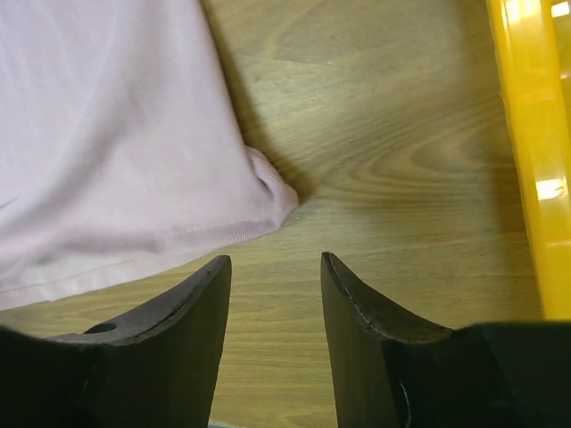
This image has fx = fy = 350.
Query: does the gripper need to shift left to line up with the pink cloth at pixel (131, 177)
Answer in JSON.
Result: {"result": true}
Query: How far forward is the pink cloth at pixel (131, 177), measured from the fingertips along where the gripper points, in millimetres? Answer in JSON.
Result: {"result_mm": 94}
